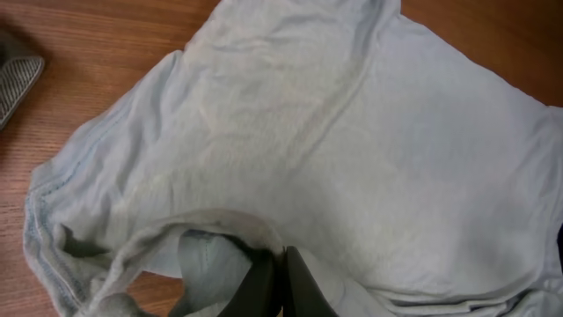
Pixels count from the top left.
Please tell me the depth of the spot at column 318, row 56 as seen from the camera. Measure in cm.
Approximately 30.7 cm.
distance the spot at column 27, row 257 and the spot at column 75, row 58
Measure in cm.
Approximately 14.4 cm.
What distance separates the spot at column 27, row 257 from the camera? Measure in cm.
Approximately 18.8 cm.
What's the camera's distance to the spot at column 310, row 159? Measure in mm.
Approximately 290 mm.
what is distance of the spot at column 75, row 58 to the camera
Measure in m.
Approximately 0.213 m.
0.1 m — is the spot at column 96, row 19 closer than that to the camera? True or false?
False.
